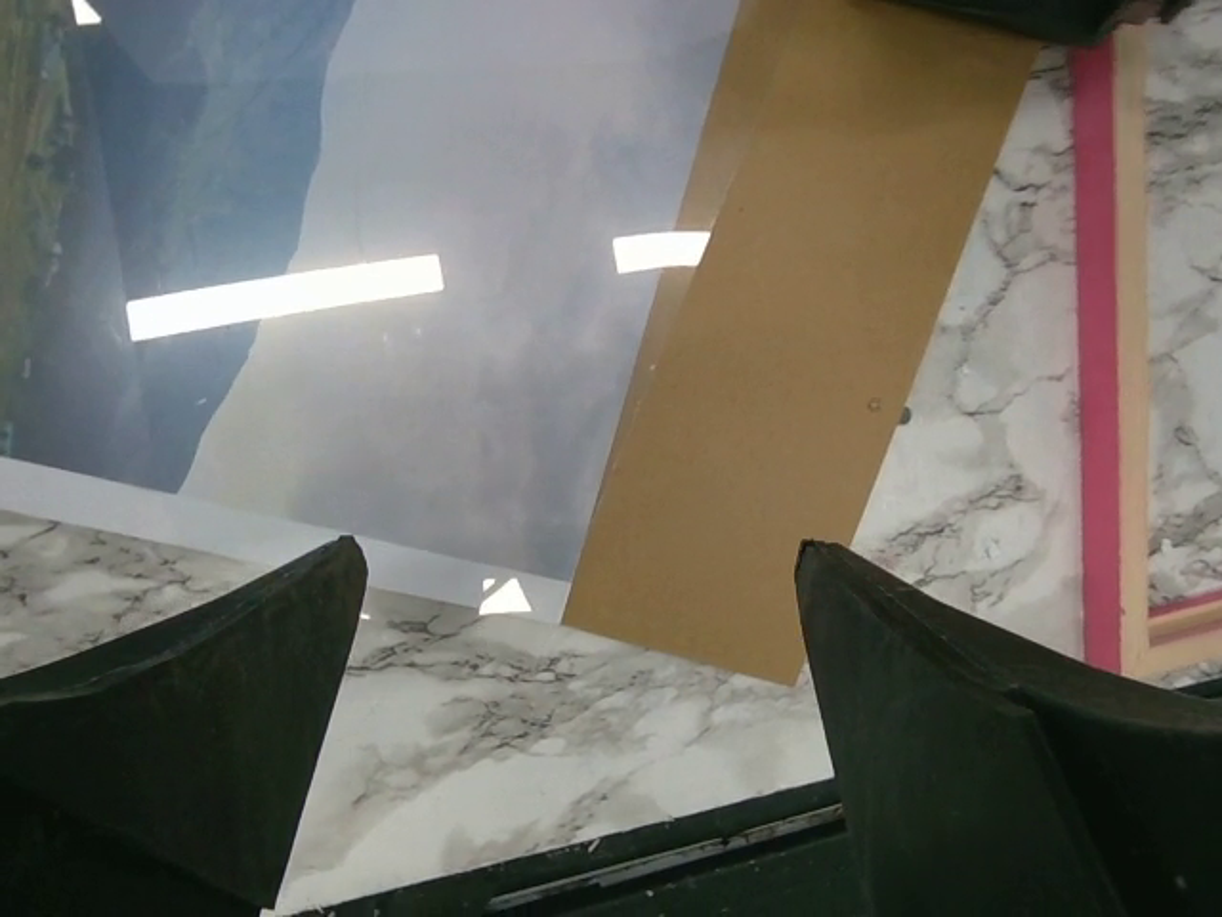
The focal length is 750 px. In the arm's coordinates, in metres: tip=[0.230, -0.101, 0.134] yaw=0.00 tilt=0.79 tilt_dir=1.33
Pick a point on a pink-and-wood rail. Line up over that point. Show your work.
Pink-and-wood rail: at (1135, 639)
Where the gripper would land: (518, 484)
Gap right in the picture ≈ 0.264 m
Gap up in the picture ≈ -0.075 m
Picture right, in the arm's axes = (cos(yaw), sin(yaw)) = (cos(0.00), sin(0.00)) = (1.000, 0.000)
Picture up, in the arm's axes = (-sin(yaw), cos(yaw)) = (0.000, 1.000)
Move = gap right × picture right + gap up × picture up = 0.264 × (1.000, 0.000) + (-0.075) × (0.000, 1.000) = (0.264, -0.075) m
Target = tip + move = (0.230, -0.101) + (0.264, -0.075) = (0.494, -0.176) m
Distance to move = √(0.264² + (-0.075)²) = 0.274 m
Lined up already (within 0.02 m)? 0.274 ≥ 0.02, so no
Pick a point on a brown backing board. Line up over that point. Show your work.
Brown backing board: at (753, 447)
Where the gripper would land: (518, 484)
Gap right in the picture ≈ 0.088 m
Gap up in the picture ≈ 0.011 m
Picture right, in the arm's axes = (cos(yaw), sin(yaw)) = (cos(0.00), sin(0.00)) = (1.000, 0.000)
Picture up, in the arm's axes = (-sin(yaw), cos(yaw)) = (0.000, 1.000)
Move = gap right × picture right + gap up × picture up = 0.088 × (1.000, 0.000) + 0.011 × (0.000, 1.000) = (0.088, 0.011) m
Target = tip + move = (0.230, -0.101) + (0.088, 0.011) = (0.318, -0.090) m
Distance to move = √(0.088² + 0.011²) = 0.089 m
Lined up already (within 0.02 m)? 0.089 ≥ 0.02, so no
